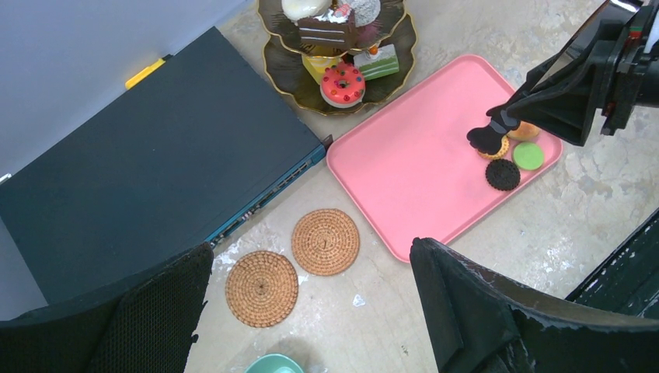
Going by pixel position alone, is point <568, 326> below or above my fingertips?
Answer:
Below.
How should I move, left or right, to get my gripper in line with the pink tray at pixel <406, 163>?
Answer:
Right.
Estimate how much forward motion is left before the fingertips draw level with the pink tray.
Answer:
29.1 cm.
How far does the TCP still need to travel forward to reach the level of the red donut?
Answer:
37.4 cm.
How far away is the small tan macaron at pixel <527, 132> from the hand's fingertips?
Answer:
44.9 cm.
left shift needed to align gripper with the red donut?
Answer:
No.
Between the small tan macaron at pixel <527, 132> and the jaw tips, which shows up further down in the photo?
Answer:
The jaw tips.
